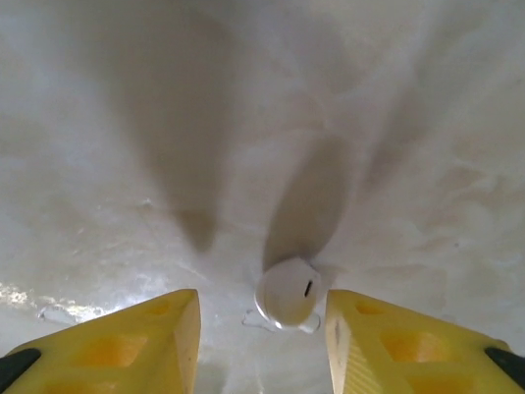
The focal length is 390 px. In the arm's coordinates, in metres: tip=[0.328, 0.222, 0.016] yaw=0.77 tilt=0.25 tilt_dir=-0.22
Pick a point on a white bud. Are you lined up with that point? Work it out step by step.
White bud: pixel (288, 293)
Where the gripper would land: (263, 308)
Gap right in the picture ≈ 0.006 m
Gap up in the picture ≈ 0.004 m
Picture right, in the arm's axes = (cos(yaw), sin(yaw)) = (cos(0.77), sin(0.77)) = (0.718, 0.696)
Picture up, in the arm's axes = (-sin(yaw), cos(yaw)) = (-0.696, 0.718)
Move = gap right × picture right + gap up × picture up = 0.006 × (0.718, 0.696) + 0.004 × (-0.696, 0.718) = (0.002, 0.007) m
Goal = tip + move = (0.328, 0.222) + (0.002, 0.007) = (0.330, 0.229) m
Length of the move = √(0.002² + 0.007²) = 0.007 m
Lined up (within 0.02 m)? 0.007 < 0.02, so yes
